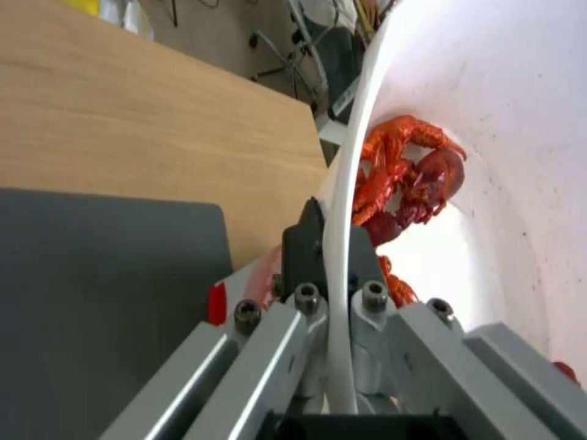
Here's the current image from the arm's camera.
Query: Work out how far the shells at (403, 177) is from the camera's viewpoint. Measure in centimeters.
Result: 20 cm
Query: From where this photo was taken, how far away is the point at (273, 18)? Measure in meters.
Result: 2.48 m
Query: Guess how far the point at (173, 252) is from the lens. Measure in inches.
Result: 17 in
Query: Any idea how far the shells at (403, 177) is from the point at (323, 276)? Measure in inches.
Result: 4 in
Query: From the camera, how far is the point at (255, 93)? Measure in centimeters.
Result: 70 cm
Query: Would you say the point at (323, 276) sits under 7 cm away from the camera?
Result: no
